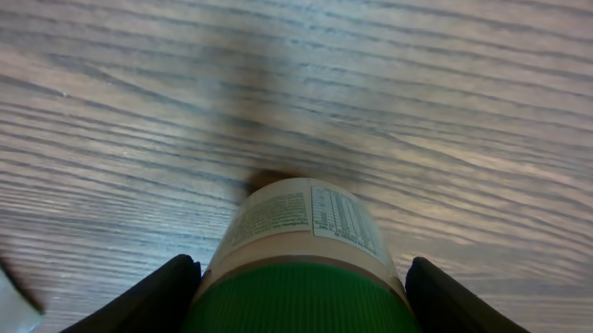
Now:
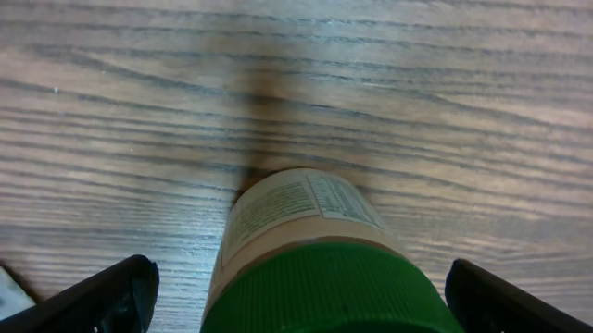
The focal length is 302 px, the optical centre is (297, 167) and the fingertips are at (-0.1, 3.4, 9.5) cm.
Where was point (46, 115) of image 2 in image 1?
[52, 114]
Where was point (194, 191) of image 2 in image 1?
[177, 193]
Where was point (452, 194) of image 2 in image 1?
[397, 217]
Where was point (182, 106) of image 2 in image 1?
[175, 120]
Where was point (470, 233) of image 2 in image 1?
[411, 251]
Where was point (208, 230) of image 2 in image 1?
[185, 230]
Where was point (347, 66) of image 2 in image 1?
[319, 102]
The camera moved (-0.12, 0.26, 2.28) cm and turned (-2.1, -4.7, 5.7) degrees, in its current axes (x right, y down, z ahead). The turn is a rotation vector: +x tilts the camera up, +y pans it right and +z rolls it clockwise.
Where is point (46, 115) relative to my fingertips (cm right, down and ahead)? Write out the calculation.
Match in image 1: (52, 114)
Lens distortion: small
With the camera's turn undone = (52, 114) rotated by (2.1, 4.7, -5.7) degrees = (85, 128)
Shift in x = 85 - 46 = 39 px
Pixels from centre = 85 - 297 = -212 px
Depth = (focal length * move right - pixels from centre * move ahead) / shift = (302 * (-0.12) - (-212) * 2.28) / 39 = (-36.24 - (-483.36)) / 39 = 447.12 / 39 = 11.5 cm
Right of the camera = (x - centre x) * depth / focal length = (46 - 297) * 11.5 / 302 = -9.6 cm
Down from the camera = (y - centre y) * depth / focal length = (115 - 167) * 11.5 / 302 = -2.0 cm
From the fingertips = (right, down, depth) - fingertips = (-9.6, -2.0, 11.5) - (-0.1, 3.4, 9.5) = (-9.5, -5.4, 2.0) cm
Would the fingertips close on that exact spot? no
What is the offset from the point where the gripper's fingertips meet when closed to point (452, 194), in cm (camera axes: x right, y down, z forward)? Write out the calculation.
Match in image 1: (397, 217)
Lens distortion: small
With the camera's turn undone = (397, 217) rotated by (2.1, 4.7, -5.7) degrees = (429, 195)
Shift in x = 429 - 452 = -23 px
Pixels from centre = 429 - 297 = 132 px
Depth = (focal length * move right - pixels from centre * move ahead) / shift = (302 * (-0.12) - 132 * 2.28) / (-23) = (-36.24 - 300.96) / (-23) = -337.2 / (-23) = 14.7 cm
Right of the camera = (x - centre x) * depth / focal length = (452 - 297) * 14.7 / 302 = 7.5 cm
Down from the camera = (y - centre y) * depth / focal length = (194 - 167) * 14.7 / 302 = 1.3 cm
From the fingertips = (right, down, depth) - fingertips = (7.5, 1.3, 14.7) - (-0.1, 3.4, 9.5) = (7.6, -2.1, 5.2) cm
Would the fingertips close on that exact spot? no
